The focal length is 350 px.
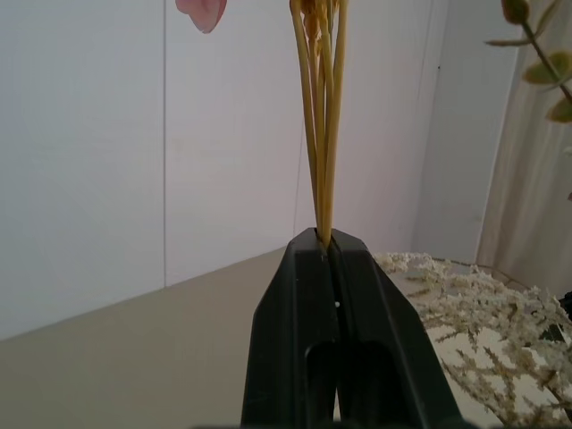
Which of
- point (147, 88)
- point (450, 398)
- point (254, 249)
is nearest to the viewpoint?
point (450, 398)

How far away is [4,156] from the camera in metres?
0.435

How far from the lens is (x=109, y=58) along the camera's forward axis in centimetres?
50.7

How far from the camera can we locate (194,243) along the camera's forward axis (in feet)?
2.309

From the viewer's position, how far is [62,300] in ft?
1.714

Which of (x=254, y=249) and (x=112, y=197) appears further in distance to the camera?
(x=254, y=249)

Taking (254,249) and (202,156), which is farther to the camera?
(254,249)

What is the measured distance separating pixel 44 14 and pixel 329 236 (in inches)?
21.31

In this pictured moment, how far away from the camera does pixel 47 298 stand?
0.506 meters

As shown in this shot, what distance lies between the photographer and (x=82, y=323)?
1.762 feet

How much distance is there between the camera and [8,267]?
46.1 cm

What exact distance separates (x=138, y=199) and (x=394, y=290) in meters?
0.587

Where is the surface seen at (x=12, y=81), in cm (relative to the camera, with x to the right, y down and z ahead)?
(-34.0, -16.9, 42.5)

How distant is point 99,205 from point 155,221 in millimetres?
105

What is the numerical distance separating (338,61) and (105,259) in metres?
0.579

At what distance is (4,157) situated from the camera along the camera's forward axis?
436mm

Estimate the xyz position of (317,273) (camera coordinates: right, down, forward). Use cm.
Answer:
(0.6, 1.2, 7.2)

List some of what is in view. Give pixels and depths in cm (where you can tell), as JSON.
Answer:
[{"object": "pink bloom", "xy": [201, 12]}, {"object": "stalks", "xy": [321, 117], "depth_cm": 8.0}]
